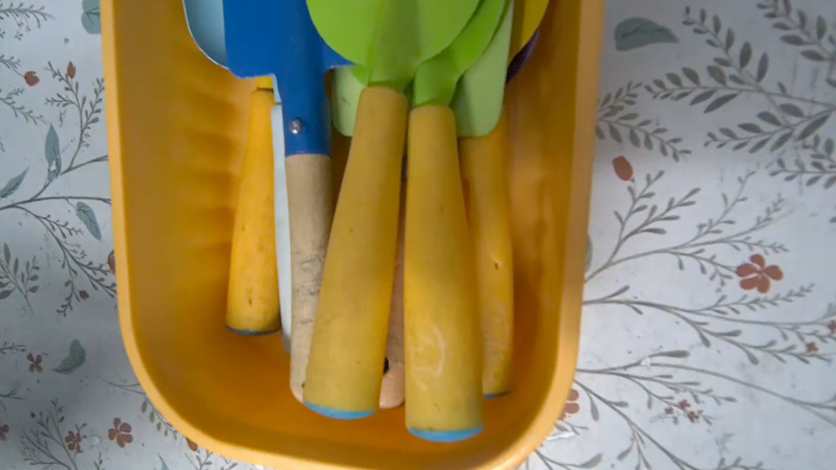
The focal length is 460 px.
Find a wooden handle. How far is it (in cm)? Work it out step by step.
Position in the image: (443, 329)
Edges: (440, 105), (444, 441)
Apparent span = sqrt((444 - 440)^2 + (441 - 105)^2) = 336 px
Real span ≈ 10.3 cm
Distance = focal length * real span / apparent span = 460 * 10.3 / 336 = 14.1 cm
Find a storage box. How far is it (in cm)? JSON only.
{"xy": [213, 376], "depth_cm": 19.4}
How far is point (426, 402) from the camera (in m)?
0.140
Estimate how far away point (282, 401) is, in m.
0.190
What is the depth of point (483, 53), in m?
0.155
